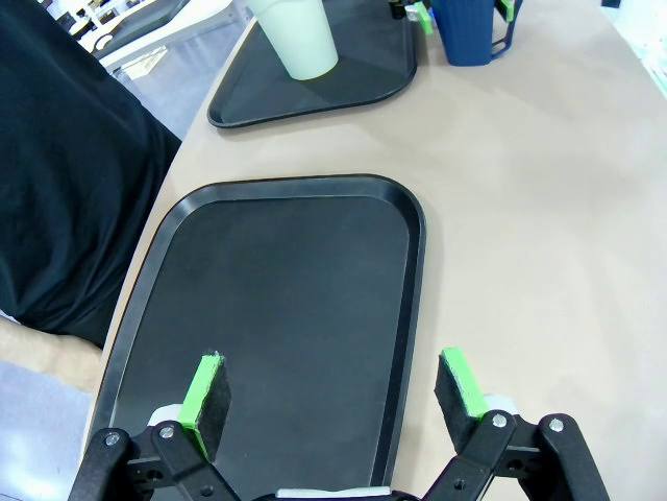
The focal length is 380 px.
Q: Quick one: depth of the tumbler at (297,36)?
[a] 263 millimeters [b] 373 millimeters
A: b
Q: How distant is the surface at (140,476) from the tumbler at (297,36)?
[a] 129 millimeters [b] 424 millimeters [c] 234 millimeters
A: b
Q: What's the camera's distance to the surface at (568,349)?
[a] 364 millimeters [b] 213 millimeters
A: b
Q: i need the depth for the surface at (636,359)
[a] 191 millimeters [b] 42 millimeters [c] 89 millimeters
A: a
